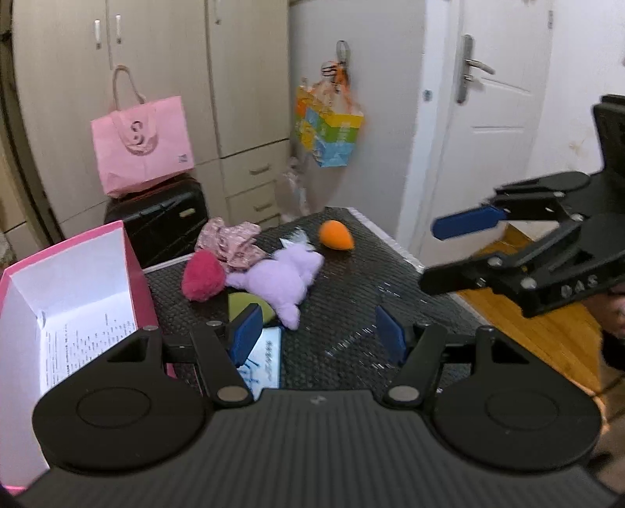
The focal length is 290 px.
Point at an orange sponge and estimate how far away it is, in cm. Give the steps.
Position in the image: (335, 235)
Opposite edges: (319, 235), (351, 235)
Apparent span = 351 − 319 = 32 px
True span ≈ 4.6 cm
Depth = focal length × true span / apparent span = 290 × 4.6 / 32 = 41.7 cm
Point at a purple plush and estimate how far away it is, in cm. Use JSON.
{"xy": [281, 281], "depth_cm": 33.6}
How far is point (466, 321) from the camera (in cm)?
32.8
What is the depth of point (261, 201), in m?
1.345
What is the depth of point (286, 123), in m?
1.207
